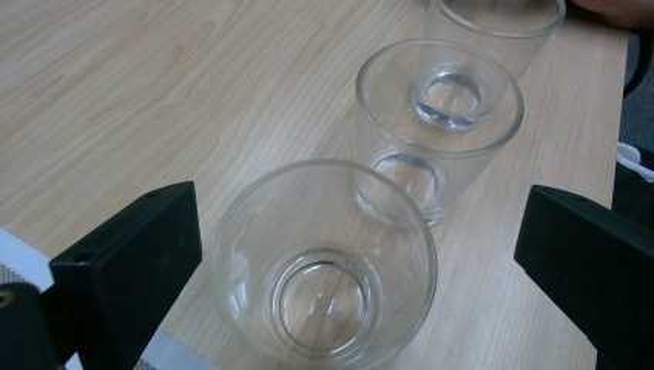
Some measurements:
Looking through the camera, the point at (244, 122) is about two hundred forty-seven millimetres away.
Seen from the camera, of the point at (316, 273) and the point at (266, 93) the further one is the point at (266, 93).
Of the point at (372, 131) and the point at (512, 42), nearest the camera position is the point at (372, 131).
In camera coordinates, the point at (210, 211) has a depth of two hundred ten millimetres.
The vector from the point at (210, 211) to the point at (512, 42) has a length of one hundred ninety-seven millimetres.
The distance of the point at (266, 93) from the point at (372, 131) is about one hundred forty-eight millimetres.
